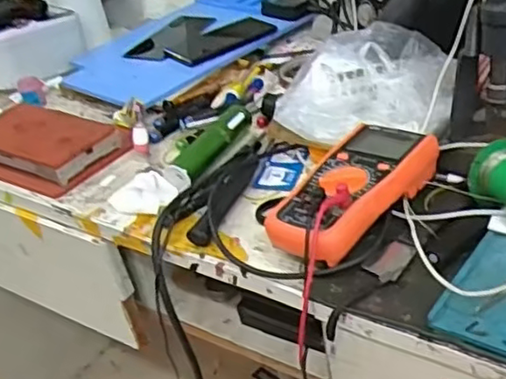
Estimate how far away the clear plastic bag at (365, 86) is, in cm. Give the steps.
Edges: (277, 100), (454, 76)
Actual size: about 19.8 cm
Apparent size = sqrt((454 - 277)^2 + (100 - 76)^2) = 179 px
Focal length: about 660 px
Distance from the camera = focal length * actual size / apparent size = 660 * 19.8 / 179 = 73.0 cm
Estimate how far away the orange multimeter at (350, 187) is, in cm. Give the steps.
Edges: (285, 252), (419, 133)
Actual size: about 16.9 cm
Apparent size = sqrt((419 - 285)^2 + (252 - 133)^2) = 179 px
Distance from the camera = focal length * actual size / apparent size = 660 * 16.9 / 179 = 62.3 cm
